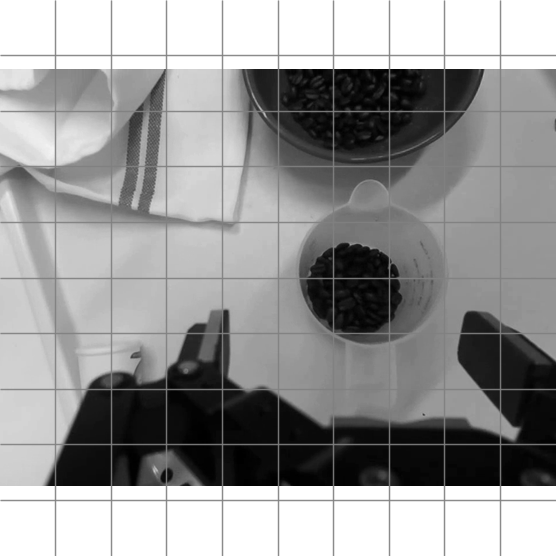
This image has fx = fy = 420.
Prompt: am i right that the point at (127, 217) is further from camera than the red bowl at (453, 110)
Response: yes

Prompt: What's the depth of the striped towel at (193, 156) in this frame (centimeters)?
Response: 34.0

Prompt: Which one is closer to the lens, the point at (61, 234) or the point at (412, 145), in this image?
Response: point at (412, 145)

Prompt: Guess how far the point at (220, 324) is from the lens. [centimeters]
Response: 14.0

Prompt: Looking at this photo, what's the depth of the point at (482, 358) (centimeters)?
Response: 14.9

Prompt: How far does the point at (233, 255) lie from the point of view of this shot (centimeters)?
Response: 33.9

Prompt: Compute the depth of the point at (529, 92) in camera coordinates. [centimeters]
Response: 34.1

